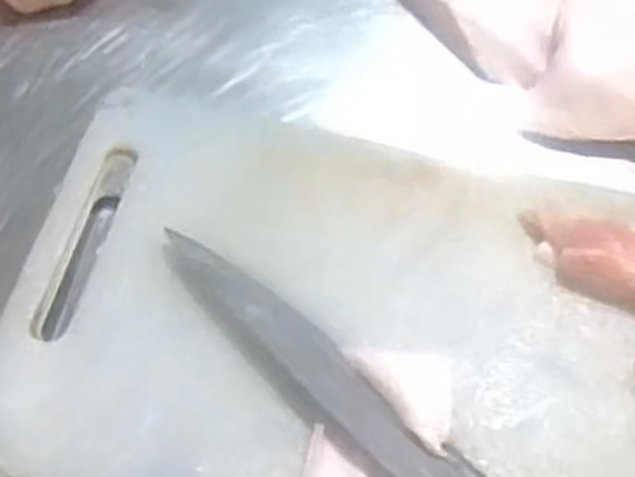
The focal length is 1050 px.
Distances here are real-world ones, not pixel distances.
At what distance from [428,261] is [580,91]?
139mm

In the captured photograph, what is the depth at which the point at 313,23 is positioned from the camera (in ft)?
2.119

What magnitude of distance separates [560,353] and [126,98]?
276 mm

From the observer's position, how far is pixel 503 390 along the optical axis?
51.5cm

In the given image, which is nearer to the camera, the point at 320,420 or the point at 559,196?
the point at 320,420

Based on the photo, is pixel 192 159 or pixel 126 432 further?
pixel 192 159

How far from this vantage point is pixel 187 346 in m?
0.508

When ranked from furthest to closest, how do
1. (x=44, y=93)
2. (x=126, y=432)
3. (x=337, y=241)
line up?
1. (x=44, y=93)
2. (x=337, y=241)
3. (x=126, y=432)

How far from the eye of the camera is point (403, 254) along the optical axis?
54.4 cm

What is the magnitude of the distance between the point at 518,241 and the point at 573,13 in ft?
0.487

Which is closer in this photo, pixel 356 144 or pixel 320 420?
pixel 320 420

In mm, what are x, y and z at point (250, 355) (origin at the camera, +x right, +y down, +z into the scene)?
(-33, 56, 505)

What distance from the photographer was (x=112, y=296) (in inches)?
20.57

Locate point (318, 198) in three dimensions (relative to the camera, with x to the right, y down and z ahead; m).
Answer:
(-0.001, -0.021, 0.556)

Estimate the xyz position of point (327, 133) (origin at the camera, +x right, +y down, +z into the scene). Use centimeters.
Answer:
(0.4, -5.9, 59.5)

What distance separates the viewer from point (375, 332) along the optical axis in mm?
517

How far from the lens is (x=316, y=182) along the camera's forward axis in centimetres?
56.5

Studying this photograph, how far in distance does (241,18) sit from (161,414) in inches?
10.56

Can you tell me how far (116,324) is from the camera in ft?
1.684

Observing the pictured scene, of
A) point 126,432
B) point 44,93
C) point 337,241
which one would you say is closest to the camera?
point 126,432

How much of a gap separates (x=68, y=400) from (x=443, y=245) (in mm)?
205

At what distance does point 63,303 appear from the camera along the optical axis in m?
0.522

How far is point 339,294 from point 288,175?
0.259ft
